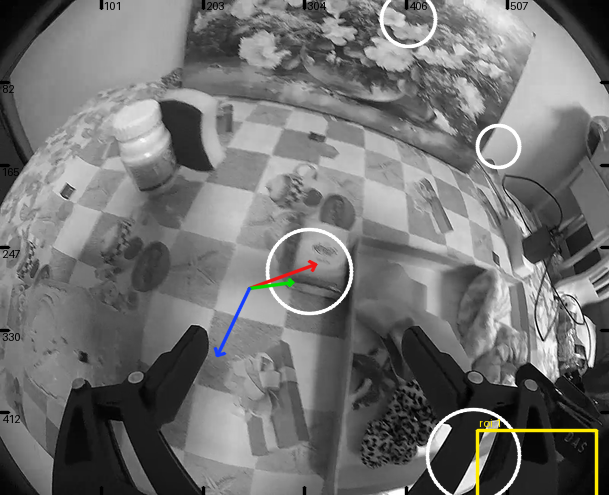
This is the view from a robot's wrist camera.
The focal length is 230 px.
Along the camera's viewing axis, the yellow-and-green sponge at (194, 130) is 186 mm out.
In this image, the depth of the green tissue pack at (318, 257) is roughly 200 mm.
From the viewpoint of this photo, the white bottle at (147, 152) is 167 mm away.
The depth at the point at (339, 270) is 199 mm.
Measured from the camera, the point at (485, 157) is 395 mm away.
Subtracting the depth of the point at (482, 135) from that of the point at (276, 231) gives -65 mm.
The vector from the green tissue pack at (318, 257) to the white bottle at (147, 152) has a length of 192 mm.
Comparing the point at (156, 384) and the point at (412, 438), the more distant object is the point at (412, 438).
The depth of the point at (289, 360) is 183 mm.
